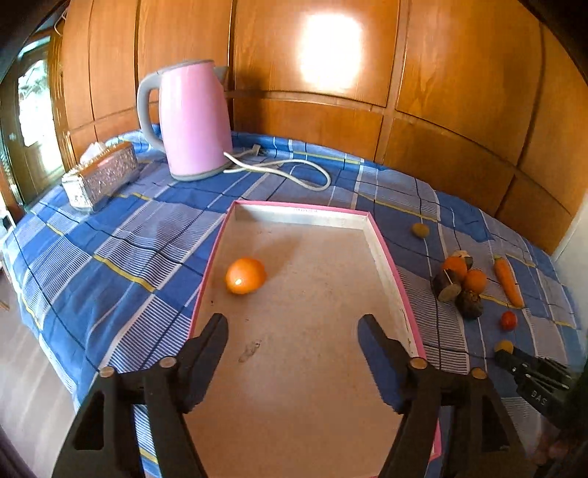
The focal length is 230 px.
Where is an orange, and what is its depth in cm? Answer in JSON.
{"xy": [246, 276], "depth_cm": 20.5}
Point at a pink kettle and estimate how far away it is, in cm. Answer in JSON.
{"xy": [194, 123], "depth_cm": 33.6}
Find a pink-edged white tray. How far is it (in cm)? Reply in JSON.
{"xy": [293, 402], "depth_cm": 15.1}
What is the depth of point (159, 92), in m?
0.293
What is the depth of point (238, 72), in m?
0.414
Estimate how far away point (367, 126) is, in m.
0.438
